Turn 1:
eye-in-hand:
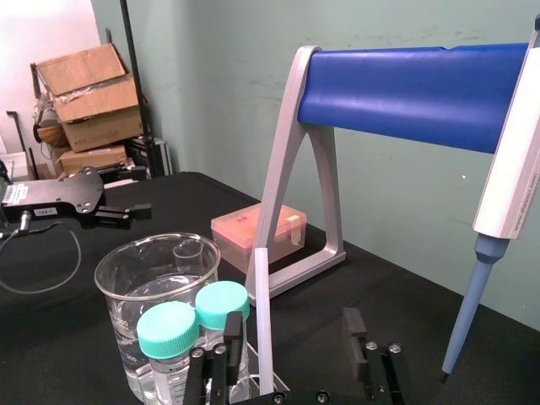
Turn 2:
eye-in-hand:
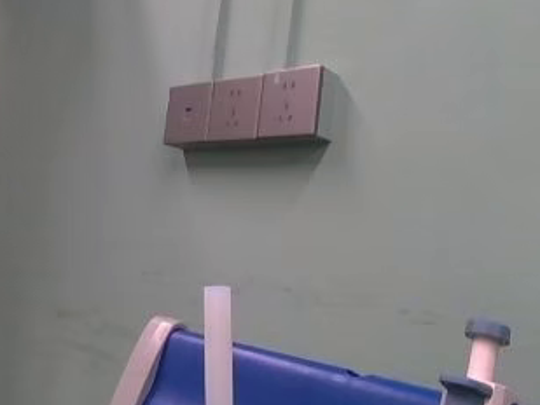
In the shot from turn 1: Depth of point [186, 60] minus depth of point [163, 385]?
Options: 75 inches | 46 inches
46 inches

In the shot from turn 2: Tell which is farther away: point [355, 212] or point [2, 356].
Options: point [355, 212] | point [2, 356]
point [2, 356]

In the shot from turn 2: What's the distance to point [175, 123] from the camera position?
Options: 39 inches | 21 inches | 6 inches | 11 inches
39 inches

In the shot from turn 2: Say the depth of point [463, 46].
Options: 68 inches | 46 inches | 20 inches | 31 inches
31 inches

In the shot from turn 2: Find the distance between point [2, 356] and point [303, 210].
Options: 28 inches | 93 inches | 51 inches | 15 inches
28 inches

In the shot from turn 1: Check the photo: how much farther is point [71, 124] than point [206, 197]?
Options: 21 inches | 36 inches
36 inches

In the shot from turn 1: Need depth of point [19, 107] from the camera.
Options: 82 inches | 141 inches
82 inches

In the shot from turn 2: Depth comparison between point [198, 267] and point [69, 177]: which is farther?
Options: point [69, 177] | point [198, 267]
point [69, 177]

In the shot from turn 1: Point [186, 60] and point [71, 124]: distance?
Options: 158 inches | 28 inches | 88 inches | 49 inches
28 inches

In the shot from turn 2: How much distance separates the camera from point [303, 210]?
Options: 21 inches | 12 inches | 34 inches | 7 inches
34 inches

